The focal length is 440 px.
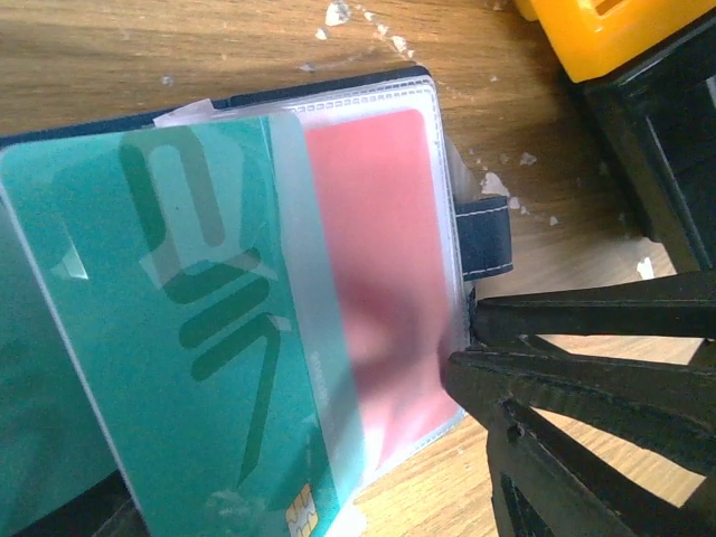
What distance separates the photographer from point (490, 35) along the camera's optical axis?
5.21 inches

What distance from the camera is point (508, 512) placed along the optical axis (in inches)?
3.39

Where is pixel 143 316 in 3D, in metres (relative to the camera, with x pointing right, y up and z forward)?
(-0.029, -0.006, 0.060)

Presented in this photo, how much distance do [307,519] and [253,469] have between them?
0.02m

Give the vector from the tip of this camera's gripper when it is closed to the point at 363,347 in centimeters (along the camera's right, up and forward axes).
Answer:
(0.1, 1.7, 0.4)

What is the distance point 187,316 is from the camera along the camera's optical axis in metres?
0.07

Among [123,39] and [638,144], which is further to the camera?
[638,144]

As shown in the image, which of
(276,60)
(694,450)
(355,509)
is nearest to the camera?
(694,450)

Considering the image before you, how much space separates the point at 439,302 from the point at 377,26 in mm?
72

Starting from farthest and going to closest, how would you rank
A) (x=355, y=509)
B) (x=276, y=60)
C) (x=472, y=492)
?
(x=472, y=492) > (x=355, y=509) > (x=276, y=60)

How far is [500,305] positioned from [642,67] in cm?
7.0

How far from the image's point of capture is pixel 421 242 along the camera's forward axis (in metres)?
0.11

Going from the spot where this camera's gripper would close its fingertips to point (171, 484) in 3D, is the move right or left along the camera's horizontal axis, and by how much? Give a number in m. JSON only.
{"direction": "left", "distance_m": 0.028}

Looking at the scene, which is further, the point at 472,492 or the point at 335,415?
the point at 472,492

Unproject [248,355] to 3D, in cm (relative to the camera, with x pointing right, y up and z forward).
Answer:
(-1.8, -1.4, 7.4)

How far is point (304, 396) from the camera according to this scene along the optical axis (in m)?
0.09

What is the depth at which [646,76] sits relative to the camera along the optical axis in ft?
0.36

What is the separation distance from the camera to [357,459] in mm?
103

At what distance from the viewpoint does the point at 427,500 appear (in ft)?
0.46

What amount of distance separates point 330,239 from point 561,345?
0.405 feet

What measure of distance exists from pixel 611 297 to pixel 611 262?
8.6 cm

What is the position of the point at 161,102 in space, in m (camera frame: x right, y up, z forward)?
(-0.038, 0.034, 0.086)

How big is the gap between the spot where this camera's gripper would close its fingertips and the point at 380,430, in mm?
15

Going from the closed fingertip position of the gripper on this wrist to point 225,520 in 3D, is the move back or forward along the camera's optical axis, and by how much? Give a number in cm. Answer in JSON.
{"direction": "back", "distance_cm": 2.3}

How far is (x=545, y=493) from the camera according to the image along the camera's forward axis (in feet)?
0.24

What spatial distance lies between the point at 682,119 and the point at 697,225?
0.04m

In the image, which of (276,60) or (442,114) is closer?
(276,60)
